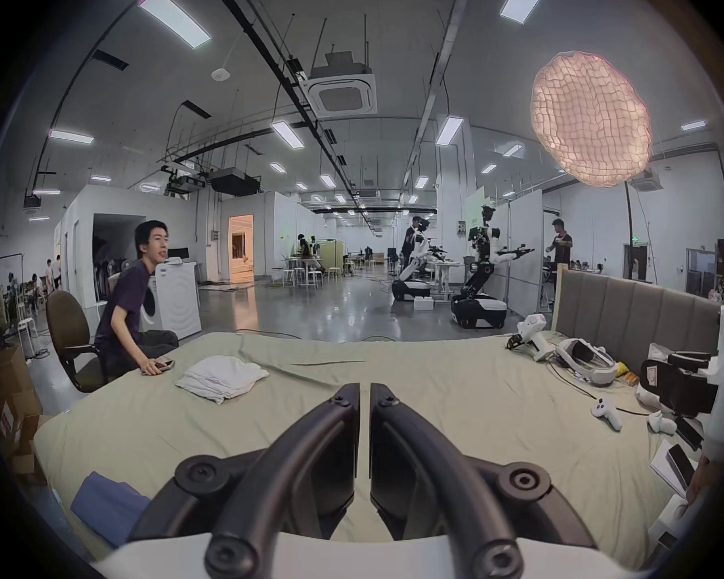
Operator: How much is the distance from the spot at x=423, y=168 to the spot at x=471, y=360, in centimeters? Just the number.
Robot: 702
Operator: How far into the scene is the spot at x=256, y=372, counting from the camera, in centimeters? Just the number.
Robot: 66
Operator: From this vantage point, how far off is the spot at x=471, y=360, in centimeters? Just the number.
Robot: 78
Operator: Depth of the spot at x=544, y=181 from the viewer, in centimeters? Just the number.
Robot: 537
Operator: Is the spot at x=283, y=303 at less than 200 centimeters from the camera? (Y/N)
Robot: N
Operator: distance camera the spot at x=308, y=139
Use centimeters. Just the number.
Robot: 528
